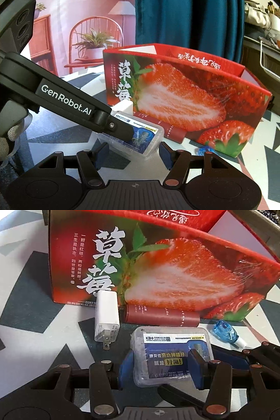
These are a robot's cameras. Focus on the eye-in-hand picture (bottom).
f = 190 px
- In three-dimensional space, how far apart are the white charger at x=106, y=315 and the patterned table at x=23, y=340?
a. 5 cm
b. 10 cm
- b.
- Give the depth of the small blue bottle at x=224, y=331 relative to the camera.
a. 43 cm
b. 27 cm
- b.
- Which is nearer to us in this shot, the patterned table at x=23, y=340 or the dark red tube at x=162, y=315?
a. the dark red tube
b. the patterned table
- b.
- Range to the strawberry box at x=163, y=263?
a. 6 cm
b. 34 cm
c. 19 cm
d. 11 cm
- c.
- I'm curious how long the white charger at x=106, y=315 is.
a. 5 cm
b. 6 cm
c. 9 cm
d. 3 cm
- b.
